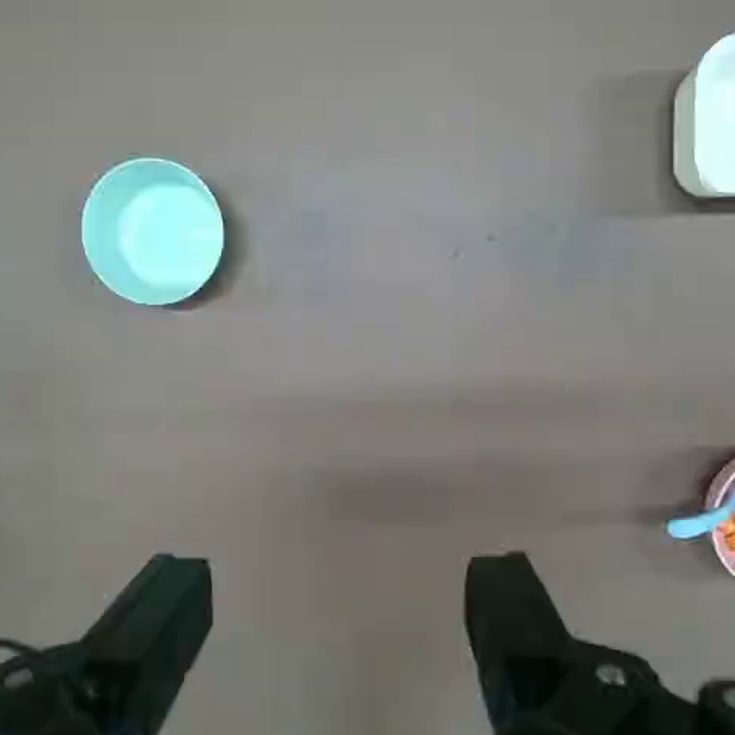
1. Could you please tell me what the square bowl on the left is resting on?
The bowl is round, and rests on a greyish surface.
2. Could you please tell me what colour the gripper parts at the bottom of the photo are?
The gripper parts are black.
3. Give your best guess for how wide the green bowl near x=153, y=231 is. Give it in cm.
11.9
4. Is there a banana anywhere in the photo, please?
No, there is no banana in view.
